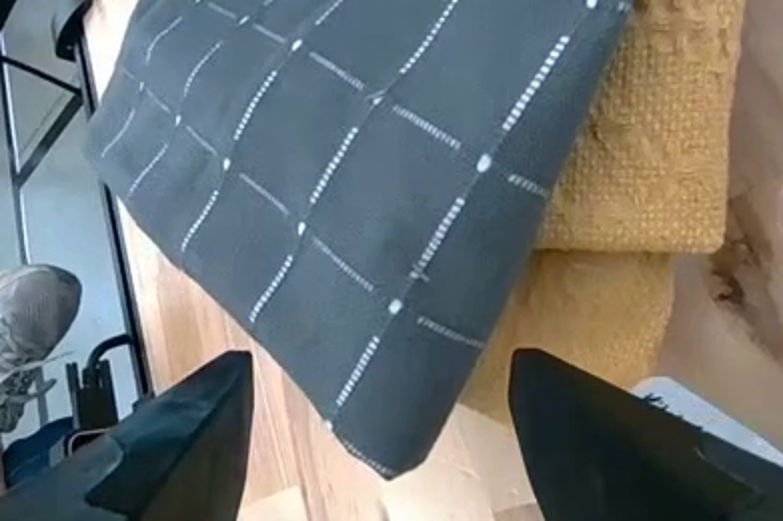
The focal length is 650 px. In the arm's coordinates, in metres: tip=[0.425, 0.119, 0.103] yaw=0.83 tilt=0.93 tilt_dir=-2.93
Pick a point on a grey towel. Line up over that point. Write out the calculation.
Grey towel: pixel (371, 45)
Going straight down, the gripper lands at: (637, 364)
Offset right in the image ≈ -0.022 m
Offset up in the image ≈ 0.072 m
Image right, in the arm's axes = (cos(yaw), sin(yaw)) = (cos(0.83), sin(0.83)) = (0.675, 0.738)
Image up, in the arm's axes = (-sin(yaw), cos(yaw)) = (-0.738, 0.675)
Move = offset right × image right + offset up × image up = -0.022 × (0.675, 0.738) + 0.072 × (-0.738, 0.675) = (-0.068, 0.032) m
Goal = tip + move = (0.425, 0.119) + (-0.068, 0.032) = (0.357, 0.151) m
Length of the move = √((-0.068)² + 0.032²) = 0.075 m
Lined up before the move (within 0.02 m)? 0.075 ≥ 0.02, so no
